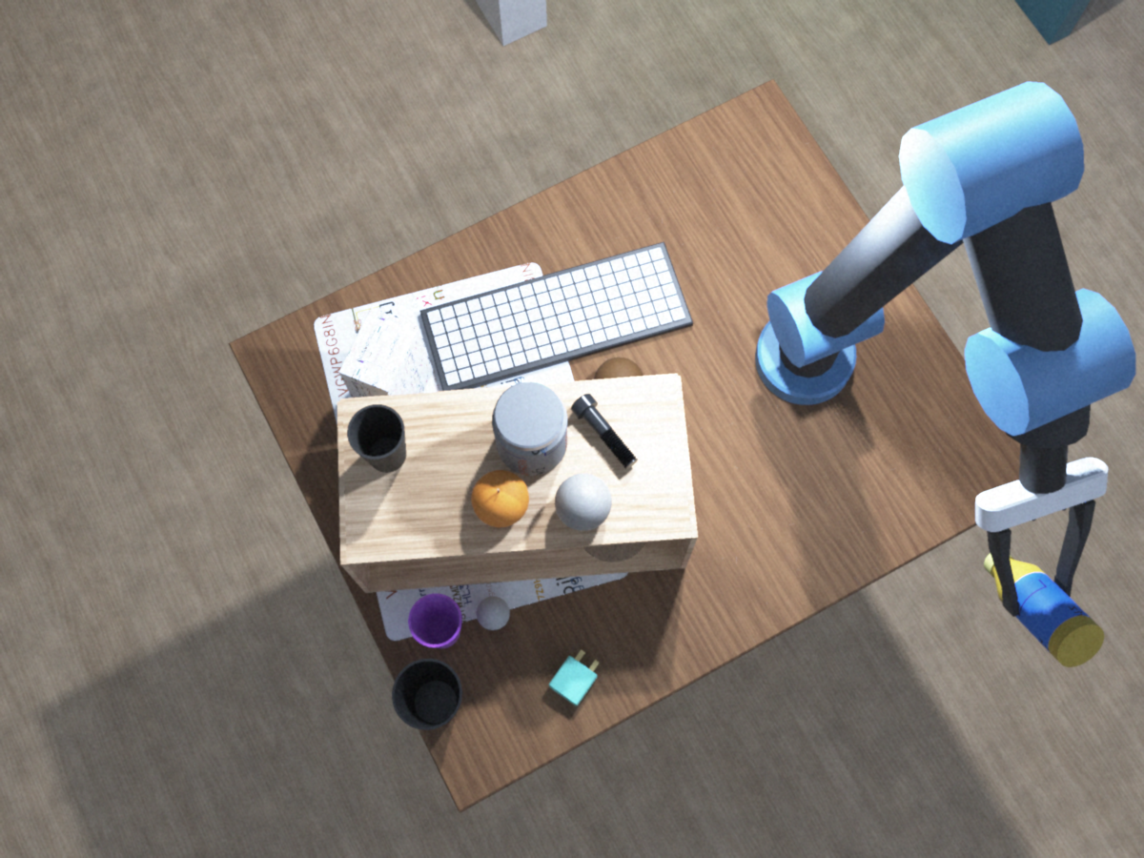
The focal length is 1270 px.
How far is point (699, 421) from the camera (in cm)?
173.0
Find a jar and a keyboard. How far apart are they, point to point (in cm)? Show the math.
Jar: pixel (530, 428), depth ≈ 142.1 cm
Keyboard: pixel (555, 318), depth ≈ 175.8 cm
Gap in the image plane ≈ 15.3 cm
Depth gap = 175.8 - 142.1 = 33.7 cm
Total distance = sqrt(gap in the image plane^2 + depth gap^2) = sqrt(15.3^2 + 33.7^2) = 37.0 cm
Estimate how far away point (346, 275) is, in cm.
281.2
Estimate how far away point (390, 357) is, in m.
1.58
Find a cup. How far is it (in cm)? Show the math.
Position in the image: (378, 437)
Edges: (374, 404), (378, 470)
Size in the image = sqrt((378 - 374)^2 + (470 - 404)^2) = 66 px
Actual size ≈ 7.6 cm
Depth = focal length * actual size / size in the image = 1270 * 7.6 / 66 = 146.2 cm
